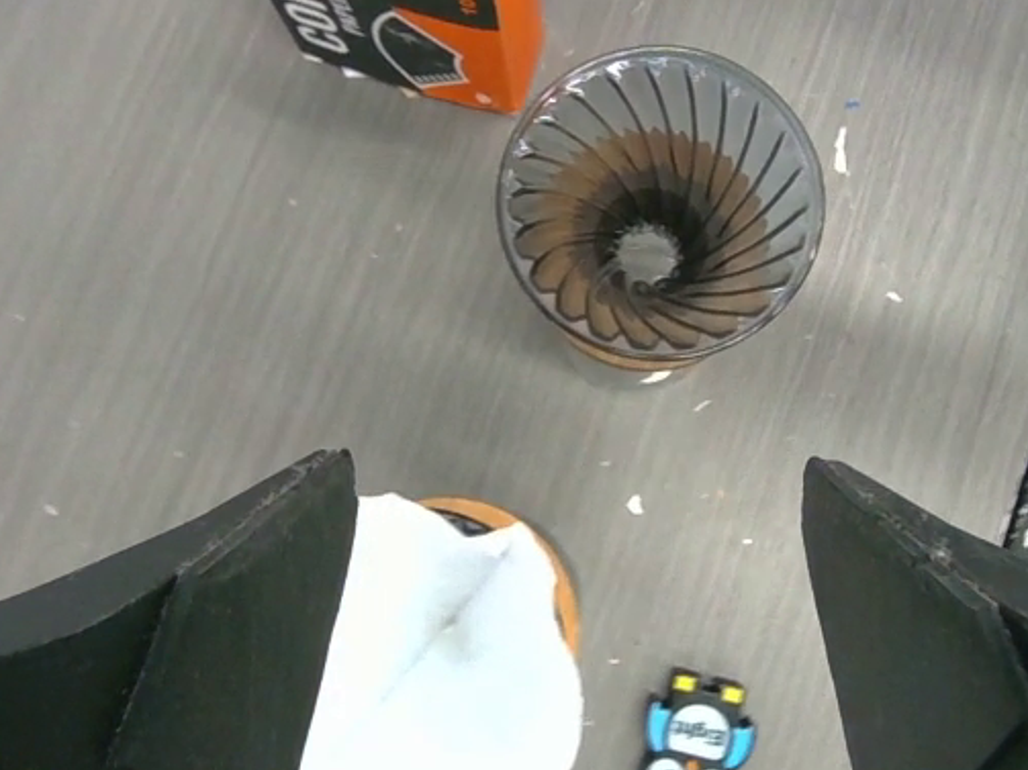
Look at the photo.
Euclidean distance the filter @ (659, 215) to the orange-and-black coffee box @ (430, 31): 16.6 cm
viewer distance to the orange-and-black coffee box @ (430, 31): 43.8 cm
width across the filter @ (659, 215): 10.8 cm
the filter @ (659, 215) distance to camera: 36.7 cm
